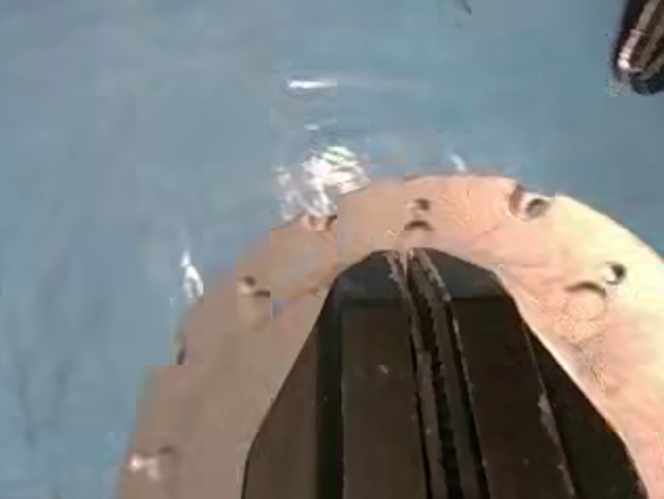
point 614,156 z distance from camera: 23 centimeters.
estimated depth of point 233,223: 23 centimeters.
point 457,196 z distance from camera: 12 centimeters.
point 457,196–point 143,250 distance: 13 centimeters.
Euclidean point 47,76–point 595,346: 26 centimeters.
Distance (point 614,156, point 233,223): 11 centimeters.
